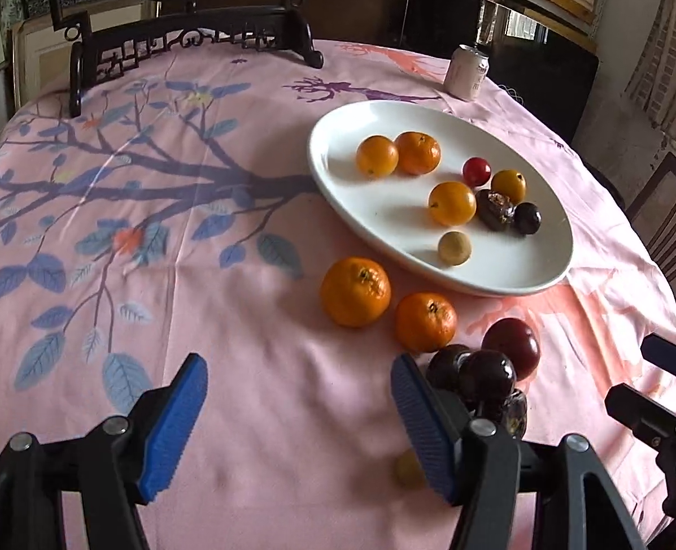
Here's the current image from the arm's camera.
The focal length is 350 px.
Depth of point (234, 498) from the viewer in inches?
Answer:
5.3
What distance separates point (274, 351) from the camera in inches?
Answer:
7.4
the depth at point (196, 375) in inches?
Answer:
4.2
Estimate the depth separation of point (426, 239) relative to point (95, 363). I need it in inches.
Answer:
4.1
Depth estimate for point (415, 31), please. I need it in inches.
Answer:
39.2
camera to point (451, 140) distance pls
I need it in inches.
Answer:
14.1
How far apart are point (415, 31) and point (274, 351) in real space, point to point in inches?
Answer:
49.3
